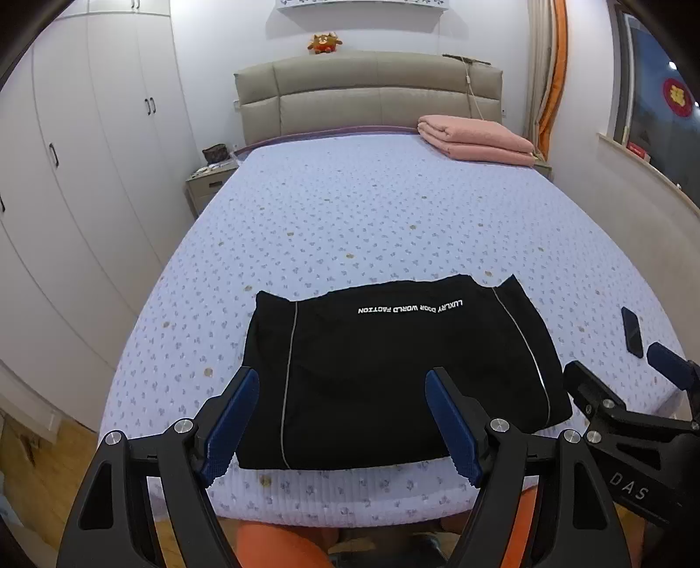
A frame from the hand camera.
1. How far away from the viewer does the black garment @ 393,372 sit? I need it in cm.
about 38.1cm
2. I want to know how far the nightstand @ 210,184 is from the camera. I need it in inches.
about 67.4in
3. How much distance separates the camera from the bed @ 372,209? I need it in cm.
about 84.3cm
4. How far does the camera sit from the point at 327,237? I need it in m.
about 0.755m
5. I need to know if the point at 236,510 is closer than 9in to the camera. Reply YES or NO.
NO
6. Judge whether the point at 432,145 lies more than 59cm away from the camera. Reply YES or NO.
YES
